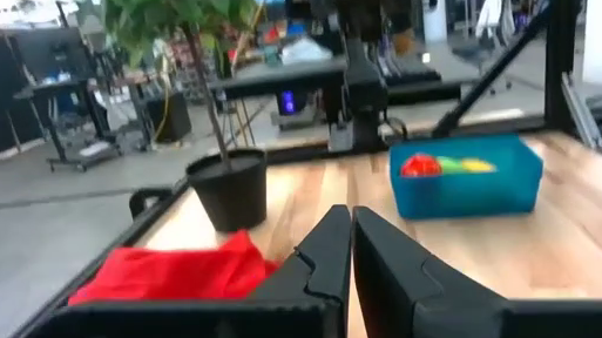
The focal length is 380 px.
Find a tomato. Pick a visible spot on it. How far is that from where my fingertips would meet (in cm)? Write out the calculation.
Where the fingertips would meet: pixel (350, 221), depth ≈ 11.0 cm
Tomato: pixel (423, 164), depth ≈ 53.8 cm
Forward = object depth - fingertip depth = 53.8 - 11.0 = 42.8 cm
Right of the fingertips ≈ 14.2 cm
Down from the fingertips ≈ -0.6 cm
Straight-line distance = sqrt(forward^2 + right^2 + down^2) = sqrt(42.8^2 + 14.2^2 + (-0.6)^2) = 45.1 cm
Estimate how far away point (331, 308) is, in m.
0.036
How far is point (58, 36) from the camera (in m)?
4.229
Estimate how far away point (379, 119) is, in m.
0.831
